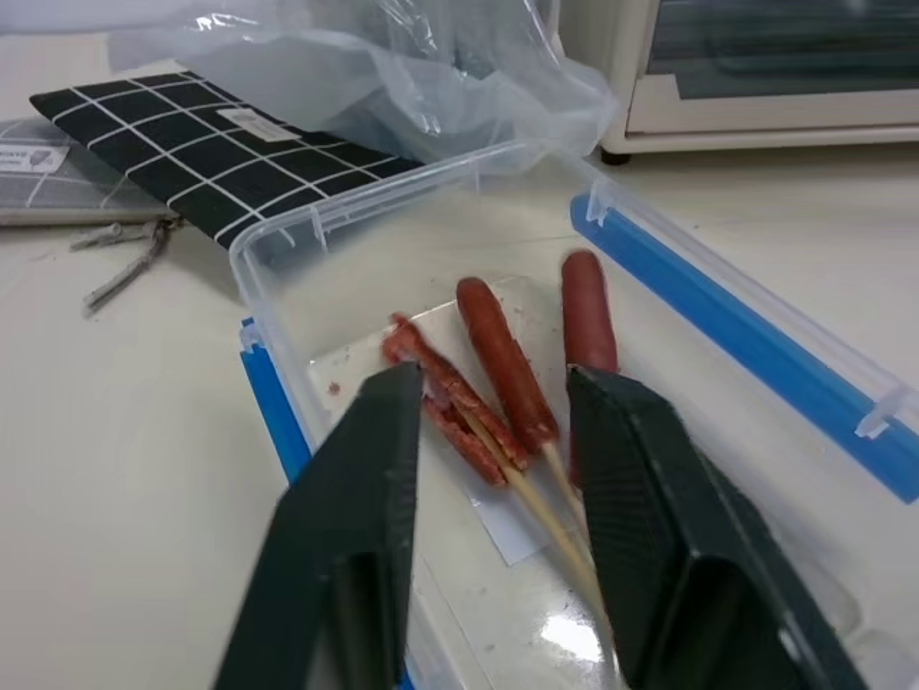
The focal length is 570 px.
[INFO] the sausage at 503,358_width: 15 mm
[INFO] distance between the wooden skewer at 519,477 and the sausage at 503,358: 44 mm
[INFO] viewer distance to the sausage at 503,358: 206 mm
